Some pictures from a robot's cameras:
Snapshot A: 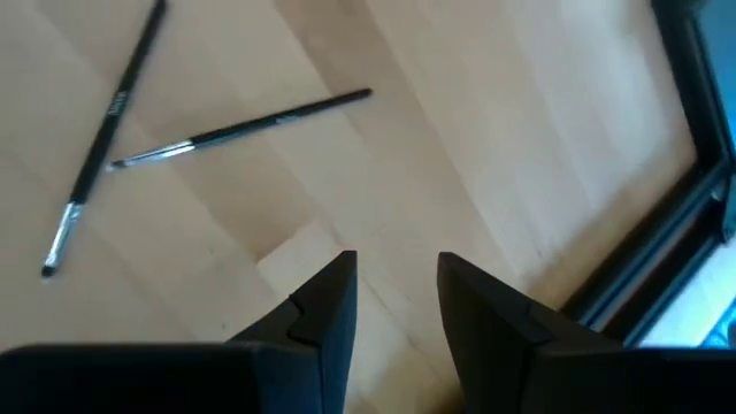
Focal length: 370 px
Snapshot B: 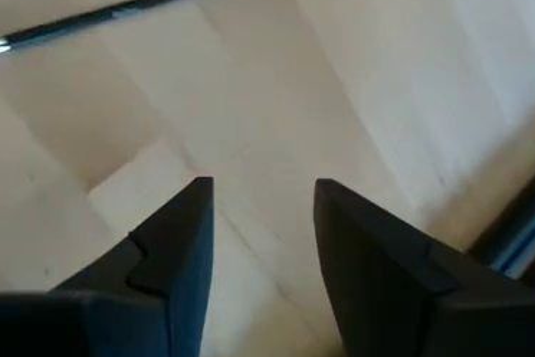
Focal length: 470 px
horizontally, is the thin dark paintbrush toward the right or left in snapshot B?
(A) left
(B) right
(A) left
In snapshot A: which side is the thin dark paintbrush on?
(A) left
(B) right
(A) left
